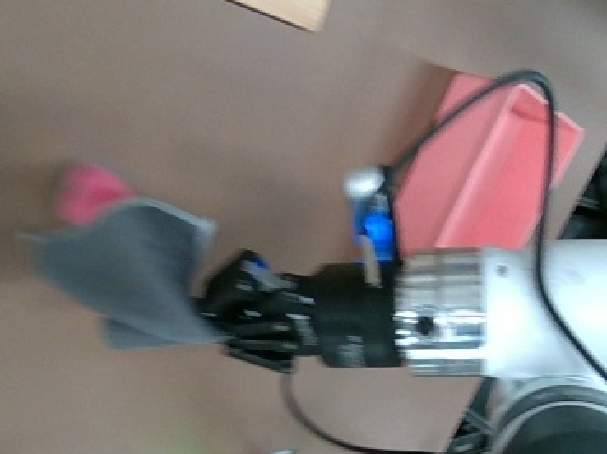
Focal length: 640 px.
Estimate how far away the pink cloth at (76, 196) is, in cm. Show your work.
Real size ≈ 6.3 cm
Opposite edges: (56, 210), (113, 174)
Size in pixels = √((113 - 56)² + (210 - 174)²) = 67 px
Distance from the camera = focal length · real size / size in pixels = 640 · 6.3 / 67 = 60.2 cm
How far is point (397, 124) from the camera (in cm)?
85.0
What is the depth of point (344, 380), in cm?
110.6
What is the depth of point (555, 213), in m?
1.33
